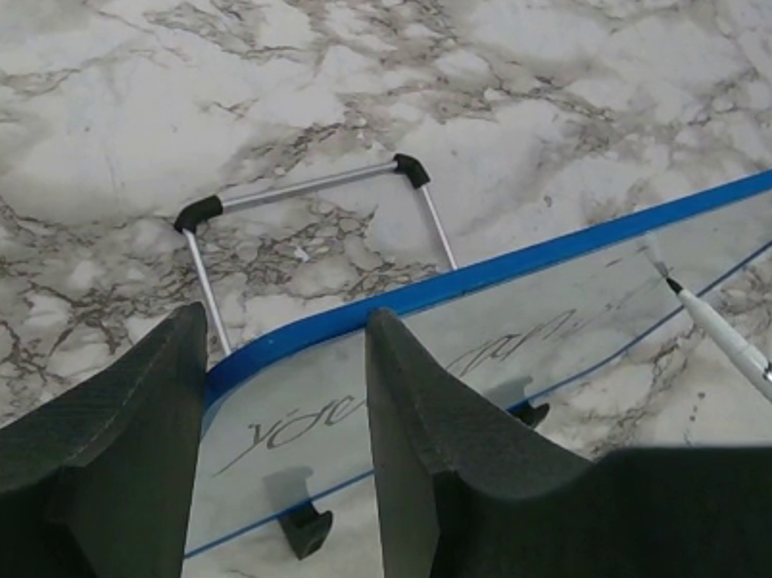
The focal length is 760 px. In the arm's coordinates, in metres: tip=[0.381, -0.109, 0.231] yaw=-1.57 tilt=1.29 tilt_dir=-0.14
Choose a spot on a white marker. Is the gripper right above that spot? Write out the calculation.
White marker: pixel (755, 365)
Where the gripper would land: (284, 325)
Offset right in the image ≈ 0.199 m
Offset up in the image ≈ 0.017 m (as if seen from straight overhead; perspective puts the point's pixel below the landing spot)
Image right, in the arm's axes = (cos(yaw), sin(yaw)) = (cos(-1.57), sin(-1.57)) = (0.001, -1.000)
Image up, in the arm's axes = (-sin(yaw), cos(yaw)) = (1.000, 0.001)
Move = offset right * image right + offset up * image up = 0.199 * (0.001, -1.000) + 0.017 * (1.000, 0.001) = (0.017, -0.199) m
Target = tip + move = (0.381, -0.109) + (0.017, -0.199) = (0.398, -0.308) m
Distance to move = sqrt(0.017^2 + (-0.199)^2) = 0.200 m
Lined up (within 0.02 m)? 0.200 >= 0.02, so no
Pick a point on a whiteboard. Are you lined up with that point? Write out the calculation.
Whiteboard: pixel (302, 413)
Where the gripper would land: (284, 325)
Offset right in the image ≈ 0.024 m
Offset up in the image ≈ -0.009 m
Image right, in the arm's axes = (cos(yaw), sin(yaw)) = (cos(-1.57), sin(-1.57)) = (0.001, -1.000)
Image up, in the arm's axes = (-sin(yaw), cos(yaw)) = (1.000, 0.001)
Move = offset right * image right + offset up * image up = 0.024 * (0.001, -1.000) + (-0.009) * (1.000, 0.001) = (-0.009, -0.024) m
Target = tip + move = (0.381, -0.109) + (-0.009, -0.024) = (0.372, -0.133) m
Distance to move = sqrt((-0.009)^2 + (-0.024)^2) = 0.026 m
Lined up (within 0.02 m)? 0.026 >= 0.02, so no
